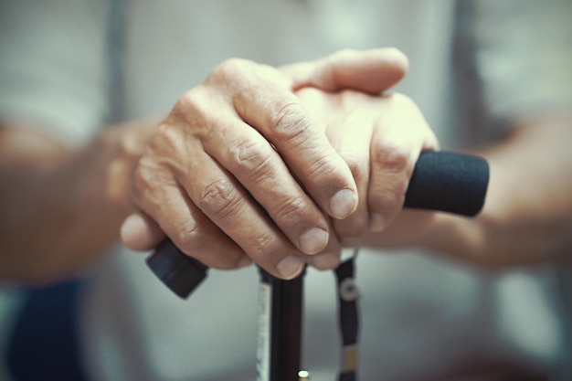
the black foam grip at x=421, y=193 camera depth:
0.313 m
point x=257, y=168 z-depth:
0.297 m
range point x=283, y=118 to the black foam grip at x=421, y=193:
0.063 m
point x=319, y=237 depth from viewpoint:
0.302 m
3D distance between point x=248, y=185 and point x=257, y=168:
0.008 m
